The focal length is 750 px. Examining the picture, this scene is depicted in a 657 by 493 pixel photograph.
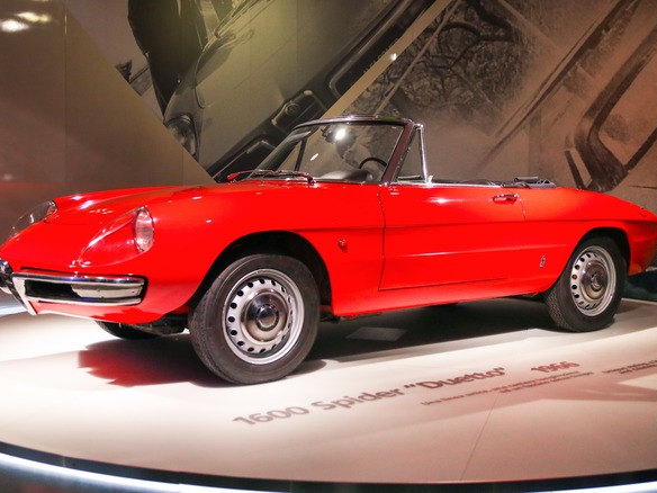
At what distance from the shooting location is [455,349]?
15.8 ft

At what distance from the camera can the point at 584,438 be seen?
3.03 m

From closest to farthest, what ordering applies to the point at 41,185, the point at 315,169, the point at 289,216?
the point at 289,216 < the point at 315,169 < the point at 41,185

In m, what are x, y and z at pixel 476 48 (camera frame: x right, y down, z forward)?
(1.51, -2.02, 7.58)

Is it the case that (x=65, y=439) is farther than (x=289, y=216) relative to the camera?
No

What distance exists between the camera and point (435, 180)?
489 centimetres

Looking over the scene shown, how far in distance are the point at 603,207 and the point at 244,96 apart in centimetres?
405

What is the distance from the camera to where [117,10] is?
7.37 metres

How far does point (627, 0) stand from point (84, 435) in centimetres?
619

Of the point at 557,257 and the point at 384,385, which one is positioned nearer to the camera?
the point at 384,385

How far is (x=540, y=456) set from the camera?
2816mm

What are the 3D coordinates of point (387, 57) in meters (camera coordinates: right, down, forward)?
(0.62, -1.96, 7.76)

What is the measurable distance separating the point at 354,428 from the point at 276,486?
673 millimetres

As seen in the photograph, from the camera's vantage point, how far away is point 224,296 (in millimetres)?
3733

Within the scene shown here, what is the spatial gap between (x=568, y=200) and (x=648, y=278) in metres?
2.29

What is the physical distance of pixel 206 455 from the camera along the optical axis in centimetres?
286

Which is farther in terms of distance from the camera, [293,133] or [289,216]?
[293,133]

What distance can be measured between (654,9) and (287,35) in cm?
364

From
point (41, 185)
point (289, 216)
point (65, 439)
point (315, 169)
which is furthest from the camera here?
point (41, 185)

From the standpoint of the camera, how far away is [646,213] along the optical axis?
19.0 feet

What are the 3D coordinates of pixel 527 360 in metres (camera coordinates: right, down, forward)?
(1.20, 0.69, 4.49)

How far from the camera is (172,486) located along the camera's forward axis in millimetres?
2681

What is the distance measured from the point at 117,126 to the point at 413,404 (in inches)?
197
